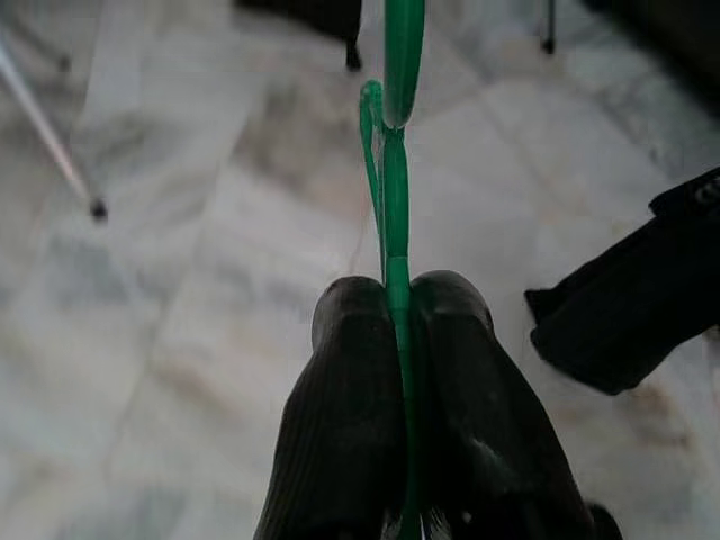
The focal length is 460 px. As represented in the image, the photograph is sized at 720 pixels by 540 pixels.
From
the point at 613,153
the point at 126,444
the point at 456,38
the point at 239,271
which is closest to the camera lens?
the point at 126,444

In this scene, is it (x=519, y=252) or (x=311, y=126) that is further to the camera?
(x=311, y=126)

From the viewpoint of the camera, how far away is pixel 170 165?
3.016 ft

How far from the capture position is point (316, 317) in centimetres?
9.8

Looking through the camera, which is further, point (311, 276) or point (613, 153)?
point (613, 153)

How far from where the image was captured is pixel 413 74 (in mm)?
78

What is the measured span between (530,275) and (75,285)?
82.4cm

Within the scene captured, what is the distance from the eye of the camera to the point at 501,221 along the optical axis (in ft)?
2.90

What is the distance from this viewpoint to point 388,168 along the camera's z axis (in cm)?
9.7

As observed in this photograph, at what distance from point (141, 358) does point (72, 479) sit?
0.639 ft

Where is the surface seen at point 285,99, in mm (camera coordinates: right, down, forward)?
(-173, -378, 1007)

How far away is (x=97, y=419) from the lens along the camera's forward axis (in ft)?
2.36

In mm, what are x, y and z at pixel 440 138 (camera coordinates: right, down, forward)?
(163, -280, 970)

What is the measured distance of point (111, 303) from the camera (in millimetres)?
803

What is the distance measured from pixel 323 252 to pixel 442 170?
0.993ft

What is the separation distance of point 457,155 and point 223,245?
0.51m

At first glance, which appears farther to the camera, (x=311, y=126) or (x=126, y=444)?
(x=311, y=126)

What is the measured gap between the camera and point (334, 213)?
0.88 metres

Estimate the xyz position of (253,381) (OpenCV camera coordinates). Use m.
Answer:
(-0.180, 0.182, 0.748)

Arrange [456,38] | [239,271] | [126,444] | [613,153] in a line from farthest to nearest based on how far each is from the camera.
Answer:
[456,38] → [613,153] → [239,271] → [126,444]

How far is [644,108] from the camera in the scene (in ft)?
3.37

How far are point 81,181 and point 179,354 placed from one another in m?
0.37

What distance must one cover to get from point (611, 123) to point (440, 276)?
1.11m
